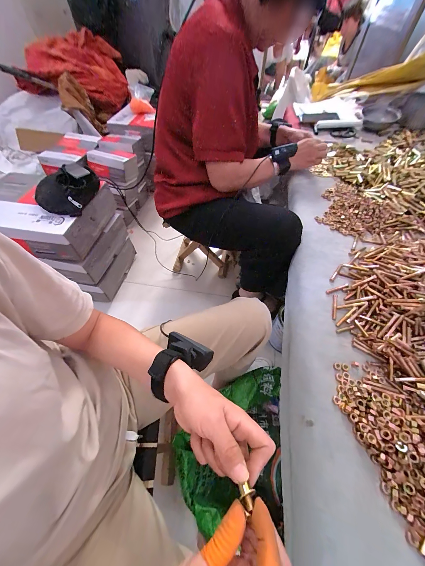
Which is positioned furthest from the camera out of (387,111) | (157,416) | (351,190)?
(387,111)

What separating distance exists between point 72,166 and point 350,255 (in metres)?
0.91

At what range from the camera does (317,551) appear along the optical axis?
28.8cm

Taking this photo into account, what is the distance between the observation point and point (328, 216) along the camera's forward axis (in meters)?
0.62

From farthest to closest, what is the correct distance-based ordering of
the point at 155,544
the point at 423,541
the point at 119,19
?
the point at 119,19 > the point at 155,544 > the point at 423,541

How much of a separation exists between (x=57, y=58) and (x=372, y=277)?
197.0 centimetres

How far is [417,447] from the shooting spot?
299mm

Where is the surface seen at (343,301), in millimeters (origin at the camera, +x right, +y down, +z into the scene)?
(279, 39, 464)

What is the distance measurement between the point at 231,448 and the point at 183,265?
3.024 ft

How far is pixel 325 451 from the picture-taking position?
332 millimetres

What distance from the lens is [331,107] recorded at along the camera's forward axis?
3.318 ft

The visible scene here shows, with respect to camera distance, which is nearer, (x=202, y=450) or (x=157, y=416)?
(x=202, y=450)

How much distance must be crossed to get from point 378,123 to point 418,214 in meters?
0.55

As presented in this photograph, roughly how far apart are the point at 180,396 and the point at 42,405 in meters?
0.13

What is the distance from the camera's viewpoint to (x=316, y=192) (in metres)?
0.69

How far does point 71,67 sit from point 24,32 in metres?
0.39

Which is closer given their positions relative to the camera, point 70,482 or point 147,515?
point 70,482

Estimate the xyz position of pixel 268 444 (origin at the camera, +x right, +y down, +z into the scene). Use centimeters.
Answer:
(5.5, 16.1, 21.8)

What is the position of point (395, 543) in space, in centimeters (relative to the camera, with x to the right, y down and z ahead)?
(22.8, 32.6, 27.3)

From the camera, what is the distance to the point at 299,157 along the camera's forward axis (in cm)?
64.1

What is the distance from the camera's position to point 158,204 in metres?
0.75

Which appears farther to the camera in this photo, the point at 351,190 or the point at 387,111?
the point at 387,111

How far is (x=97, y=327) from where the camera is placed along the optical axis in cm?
33.2
